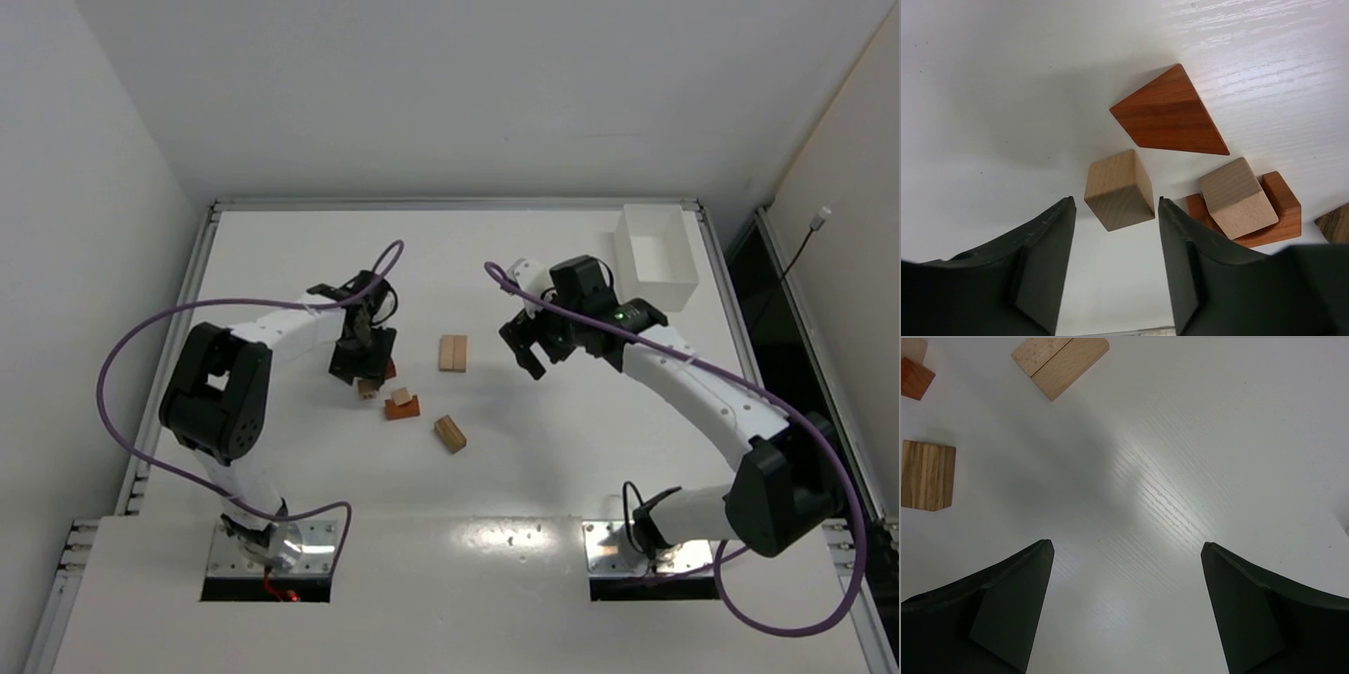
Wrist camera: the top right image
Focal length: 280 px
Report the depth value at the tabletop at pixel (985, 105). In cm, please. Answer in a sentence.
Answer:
Along the camera's viewing axis, the tabletop at pixel (985, 105) is 14.1 centimeters out.
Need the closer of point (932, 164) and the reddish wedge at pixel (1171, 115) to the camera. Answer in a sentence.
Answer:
For point (932, 164) versus the reddish wedge at pixel (1171, 115), closer to the camera is the reddish wedge at pixel (1171, 115).
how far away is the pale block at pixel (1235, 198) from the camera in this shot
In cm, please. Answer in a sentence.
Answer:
The pale block at pixel (1235, 198) appears at a camera distance of 14.7 centimeters.
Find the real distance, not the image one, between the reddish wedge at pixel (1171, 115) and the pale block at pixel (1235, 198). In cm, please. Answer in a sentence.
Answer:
The distance of the reddish wedge at pixel (1171, 115) from the pale block at pixel (1235, 198) is about 6.4 centimeters.
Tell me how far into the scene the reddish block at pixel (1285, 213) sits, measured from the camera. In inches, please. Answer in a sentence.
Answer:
The reddish block at pixel (1285, 213) appears at a camera distance of 5.9 inches.
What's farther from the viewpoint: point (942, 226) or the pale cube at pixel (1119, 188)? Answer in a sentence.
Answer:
Comparing the pale cube at pixel (1119, 188) and point (942, 226), the more distant object is point (942, 226).
